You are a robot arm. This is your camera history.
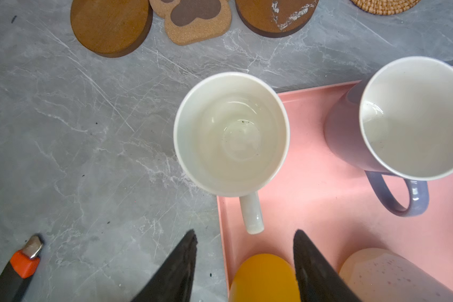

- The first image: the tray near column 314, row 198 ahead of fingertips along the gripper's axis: 10.2cm
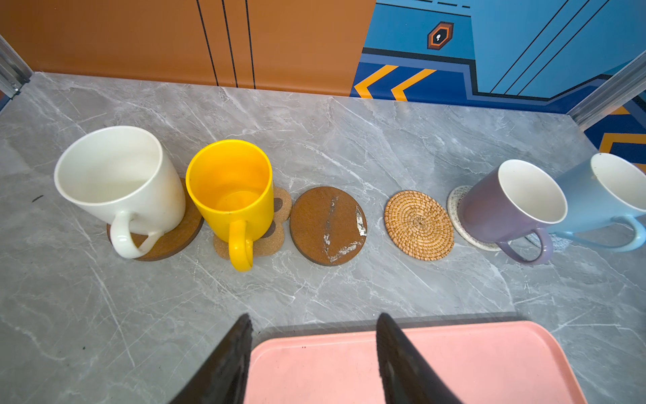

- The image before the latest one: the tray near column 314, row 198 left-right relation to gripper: Right
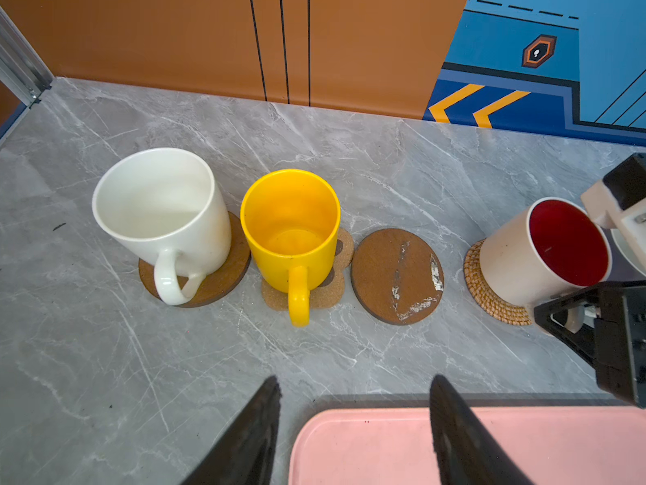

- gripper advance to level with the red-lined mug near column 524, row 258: 15.0cm
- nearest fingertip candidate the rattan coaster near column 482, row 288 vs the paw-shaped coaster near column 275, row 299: The paw-shaped coaster
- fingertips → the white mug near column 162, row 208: 25.7cm
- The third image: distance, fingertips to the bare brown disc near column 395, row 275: 22.6cm
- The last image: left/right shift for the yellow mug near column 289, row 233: Left: 7.2cm
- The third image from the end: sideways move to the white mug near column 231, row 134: Left: 1.5cm
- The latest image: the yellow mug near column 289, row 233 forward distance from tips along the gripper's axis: 22.1cm
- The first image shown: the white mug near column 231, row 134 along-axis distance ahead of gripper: 13.9cm
